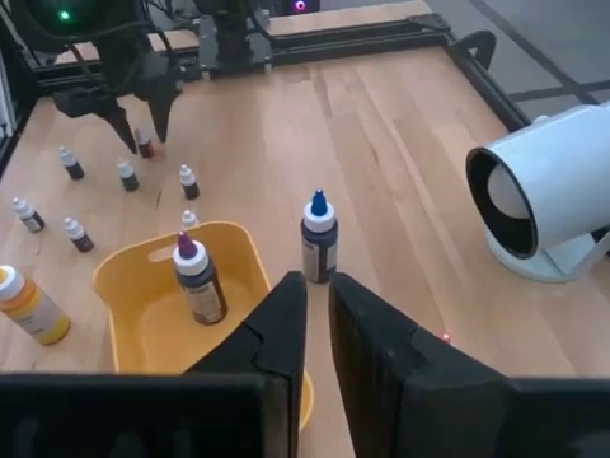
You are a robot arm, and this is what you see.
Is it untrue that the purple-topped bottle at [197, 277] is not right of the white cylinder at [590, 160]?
No
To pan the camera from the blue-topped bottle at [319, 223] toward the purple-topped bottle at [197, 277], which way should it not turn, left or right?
Right
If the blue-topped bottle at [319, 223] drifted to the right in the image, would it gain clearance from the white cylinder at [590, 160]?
No
